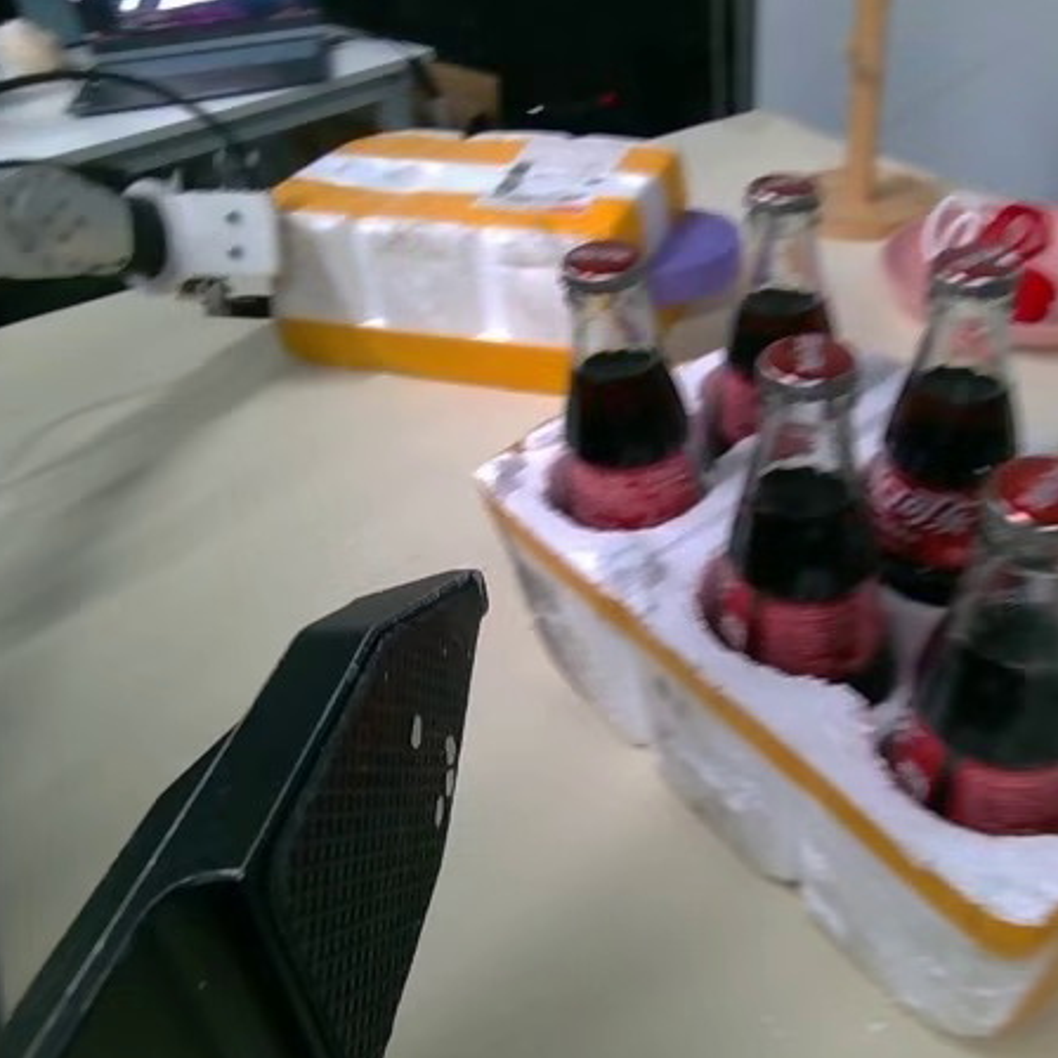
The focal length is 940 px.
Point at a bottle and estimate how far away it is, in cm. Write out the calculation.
Location: (792, 589)
Opposite edges: (761, 360), (802, 674)
Size in pixels = sqrt((802 - 761)^2 + (674 - 360)^2) = 317 px
Actual size: about 9.3 cm
Depth = focal length * actual size / size in pixels = 940 * 9.3 / 317 = 27.6 cm
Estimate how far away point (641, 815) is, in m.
0.350
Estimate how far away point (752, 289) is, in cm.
36.5
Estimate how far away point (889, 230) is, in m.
0.720
